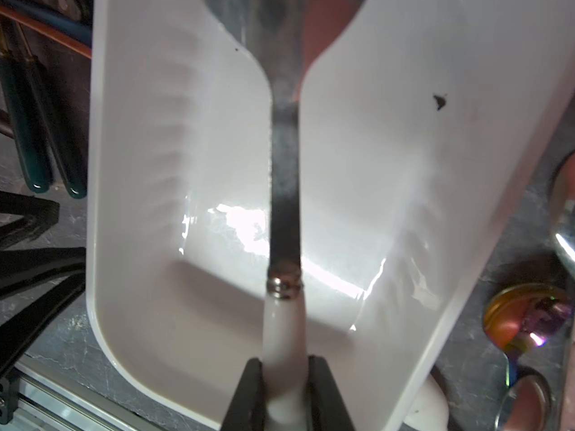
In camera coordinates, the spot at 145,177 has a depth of 161 mm.
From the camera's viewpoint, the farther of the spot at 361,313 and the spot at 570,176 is the spot at 361,313.
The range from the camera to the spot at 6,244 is 168 mm.
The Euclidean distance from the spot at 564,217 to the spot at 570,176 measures 21 mm.
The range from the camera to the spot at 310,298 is 199 mm.
